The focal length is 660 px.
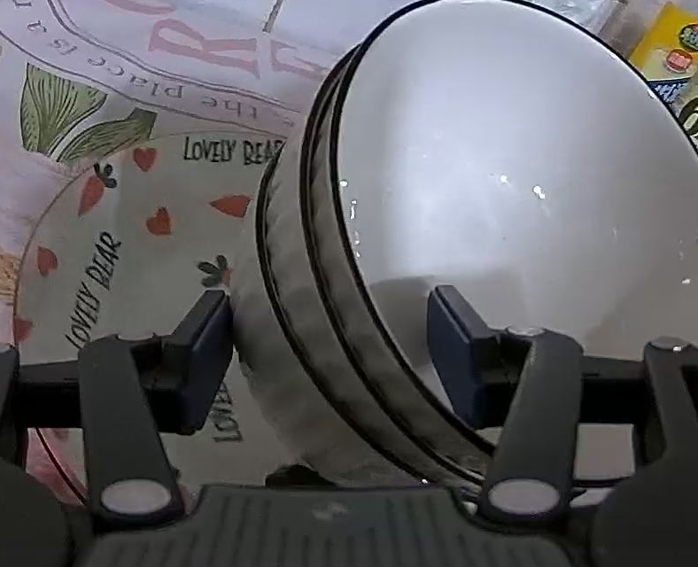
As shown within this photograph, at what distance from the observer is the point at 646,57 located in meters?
0.457

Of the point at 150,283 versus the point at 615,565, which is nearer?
the point at 615,565

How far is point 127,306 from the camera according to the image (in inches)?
9.31

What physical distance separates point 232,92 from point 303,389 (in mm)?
302

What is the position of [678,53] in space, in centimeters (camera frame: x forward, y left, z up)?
(45.4, -26.3, 16.9)

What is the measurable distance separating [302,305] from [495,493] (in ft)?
0.208

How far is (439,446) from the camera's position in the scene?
11.5 centimetres

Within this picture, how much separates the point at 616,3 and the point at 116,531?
543mm

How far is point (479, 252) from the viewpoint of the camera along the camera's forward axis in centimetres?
18.5

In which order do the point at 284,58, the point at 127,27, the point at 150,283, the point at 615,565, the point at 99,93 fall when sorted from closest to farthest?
the point at 615,565, the point at 150,283, the point at 99,93, the point at 127,27, the point at 284,58

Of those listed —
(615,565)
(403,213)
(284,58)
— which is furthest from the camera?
(284,58)

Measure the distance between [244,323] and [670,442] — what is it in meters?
0.088

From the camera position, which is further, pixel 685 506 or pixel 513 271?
pixel 513 271

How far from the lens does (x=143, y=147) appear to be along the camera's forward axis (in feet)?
0.838

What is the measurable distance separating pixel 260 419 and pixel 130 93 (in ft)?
0.689

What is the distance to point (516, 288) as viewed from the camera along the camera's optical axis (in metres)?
0.188

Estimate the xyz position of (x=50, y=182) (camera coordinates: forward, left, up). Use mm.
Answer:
(283, 138, 43)

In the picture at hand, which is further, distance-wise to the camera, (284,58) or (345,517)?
(284,58)

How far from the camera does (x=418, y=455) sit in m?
0.118

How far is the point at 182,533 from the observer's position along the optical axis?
0.061 metres

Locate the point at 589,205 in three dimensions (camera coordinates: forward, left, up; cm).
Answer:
(19.1, -7.3, 2.2)

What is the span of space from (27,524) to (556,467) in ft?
0.183

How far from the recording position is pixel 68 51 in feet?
1.123
